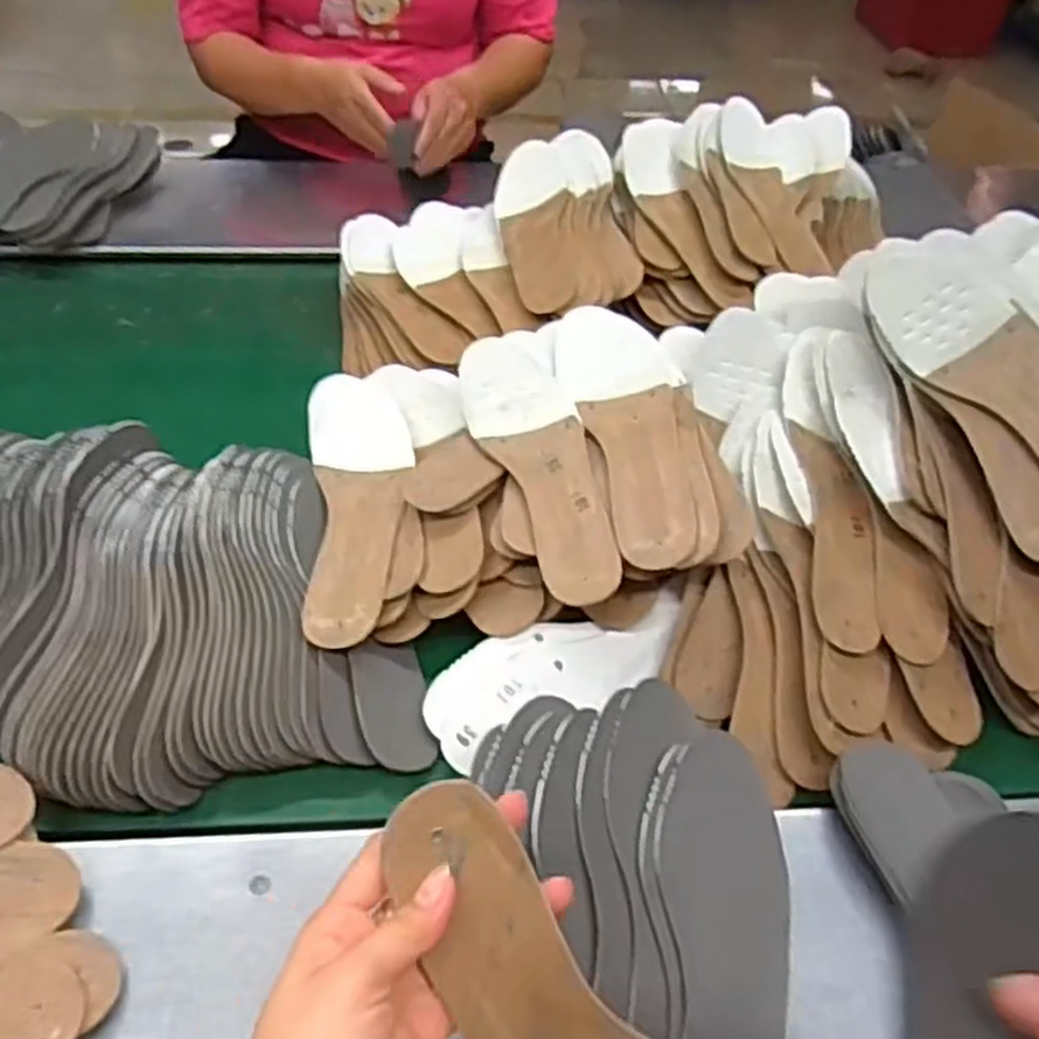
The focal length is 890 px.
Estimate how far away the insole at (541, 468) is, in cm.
66.4
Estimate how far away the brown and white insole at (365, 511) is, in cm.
69.4
